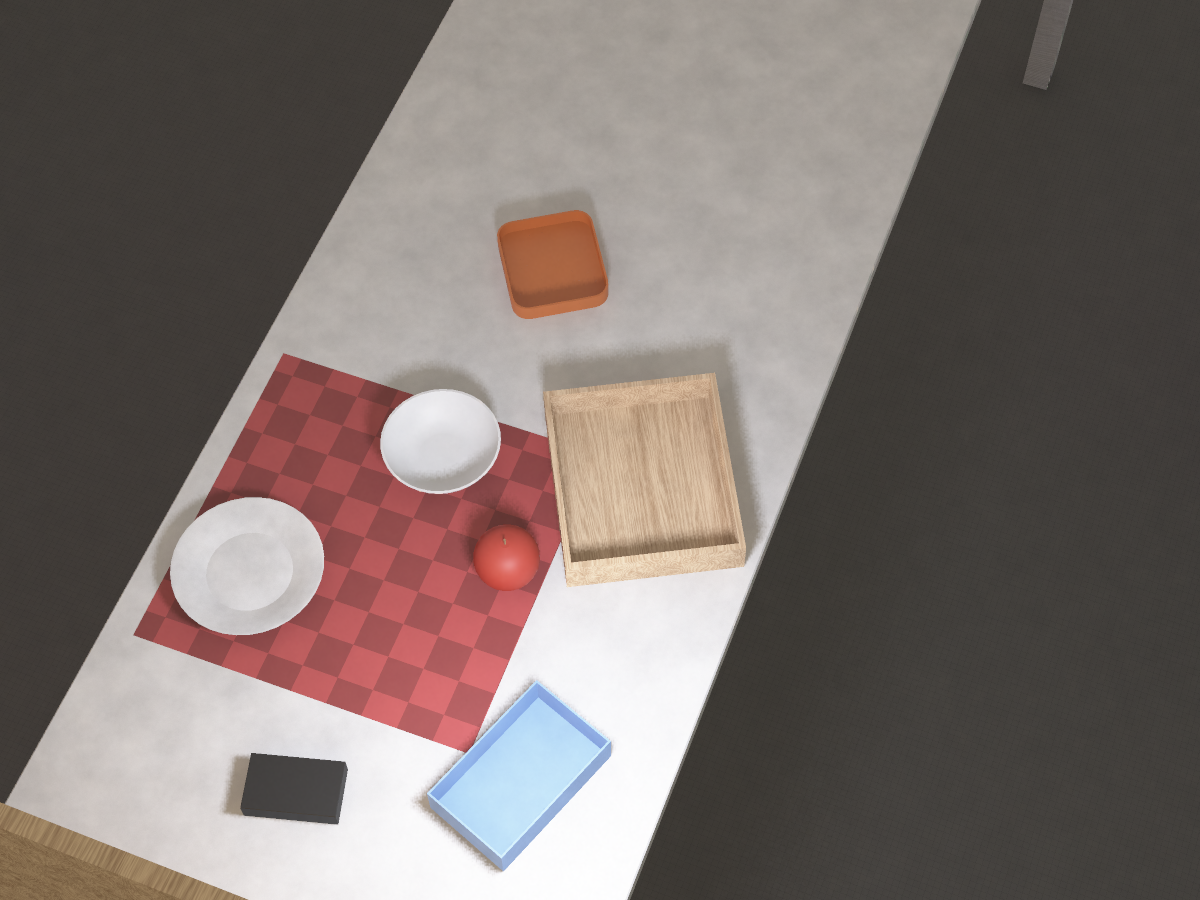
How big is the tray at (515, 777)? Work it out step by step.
Actual span ≈ 19.3 cm
Edges: (462, 835), (576, 713)
Span in the image = √((576 − 462)² + (835 − 713)²) = 167 px
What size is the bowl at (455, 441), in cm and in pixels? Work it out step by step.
Actual span ≈ 14.6 cm
Edges: (380, 441), (500, 441)
Span in the image = 500 − 380 = 120 px
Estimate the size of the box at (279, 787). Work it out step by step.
Actual span ≈ 11.0 cm
Edges: (245, 784), (343, 793)
Span in the image = √((343 − 245)² + (793 − 784)²) = 98 px
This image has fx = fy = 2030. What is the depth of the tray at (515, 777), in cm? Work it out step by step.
Depth = focal length × actual span / span in the image = 2030 × 19.3 / 167 = 234.6 cm
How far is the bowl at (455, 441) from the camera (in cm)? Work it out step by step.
Depth = focal length × actual span / span in the image = 2030 × 14.6 / 120 = 247.0 cm
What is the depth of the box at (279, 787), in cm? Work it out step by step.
Depth = focal length × actual span / span in the image = 2030 × 11.0 / 98 = 227.9 cm
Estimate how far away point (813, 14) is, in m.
2.84
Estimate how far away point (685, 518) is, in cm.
244.2
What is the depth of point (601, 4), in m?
2.85
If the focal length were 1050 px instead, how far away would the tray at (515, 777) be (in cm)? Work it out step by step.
Depth = focal length × actual span / span in the image = 1050 × 19.3 / 167 = 121.3 cm
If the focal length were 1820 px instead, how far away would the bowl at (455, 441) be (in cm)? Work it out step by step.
Depth = focal length × actual span / span in the image = 1820 × 14.6 / 120 = 221.4 cm
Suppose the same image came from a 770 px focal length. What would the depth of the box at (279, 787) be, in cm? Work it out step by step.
Depth = focal length × actual span / span in the image = 770 × 11.0 / 98 = 86.4 cm
